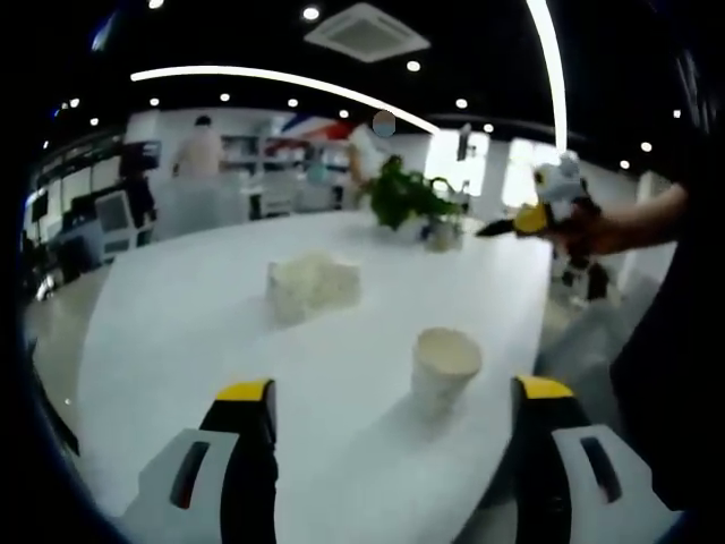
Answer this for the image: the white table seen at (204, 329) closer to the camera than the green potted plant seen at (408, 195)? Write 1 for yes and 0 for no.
1

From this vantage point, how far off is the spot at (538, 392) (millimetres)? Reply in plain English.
The camera sees the spot at (538, 392) at a depth of 86 millimeters.

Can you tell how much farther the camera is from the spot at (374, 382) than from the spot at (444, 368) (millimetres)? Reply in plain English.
The extra depth of the spot at (374, 382) over the spot at (444, 368) is 87 millimeters.

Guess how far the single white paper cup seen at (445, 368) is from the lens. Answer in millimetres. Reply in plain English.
Measured from the camera, the single white paper cup seen at (445, 368) is 208 millimeters away.

